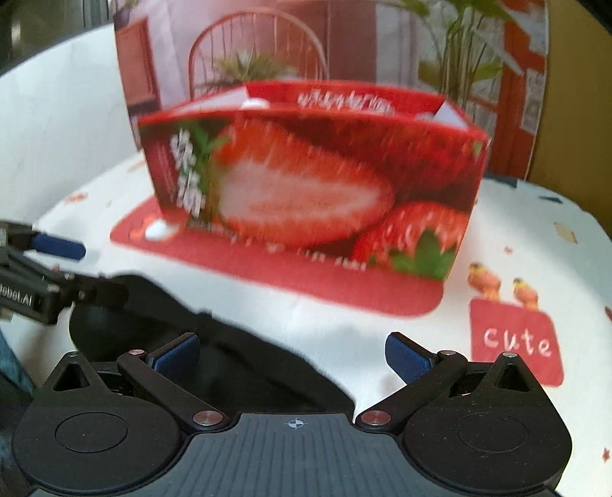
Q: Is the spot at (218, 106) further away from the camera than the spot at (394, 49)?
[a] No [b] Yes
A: [a] No
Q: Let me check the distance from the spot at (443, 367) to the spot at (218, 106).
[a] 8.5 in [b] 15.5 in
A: [b] 15.5 in
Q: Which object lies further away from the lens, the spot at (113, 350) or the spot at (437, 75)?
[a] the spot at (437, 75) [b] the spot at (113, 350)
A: [a] the spot at (437, 75)
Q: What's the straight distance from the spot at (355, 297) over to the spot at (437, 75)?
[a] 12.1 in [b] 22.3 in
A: [b] 22.3 in
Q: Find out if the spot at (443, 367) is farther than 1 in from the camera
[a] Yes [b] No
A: [a] Yes
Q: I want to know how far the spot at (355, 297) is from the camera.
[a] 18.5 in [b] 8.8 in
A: [b] 8.8 in
